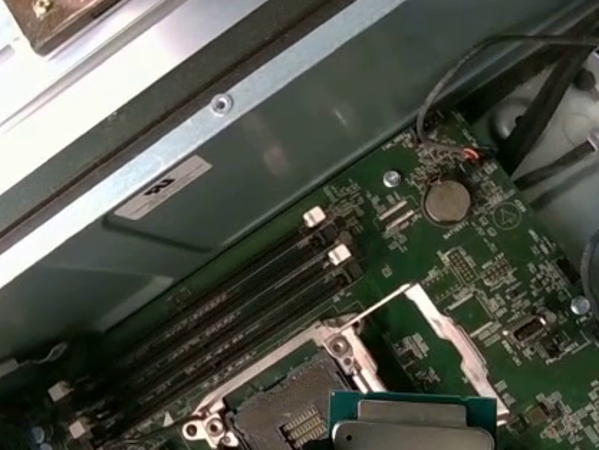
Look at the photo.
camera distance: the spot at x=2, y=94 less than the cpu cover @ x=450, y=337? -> No.
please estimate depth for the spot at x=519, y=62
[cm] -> ~27.8 cm.
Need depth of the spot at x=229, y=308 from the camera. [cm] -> ~27.2 cm.
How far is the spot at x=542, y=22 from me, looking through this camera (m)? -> ~0.252 m.
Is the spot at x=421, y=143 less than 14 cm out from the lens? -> No.
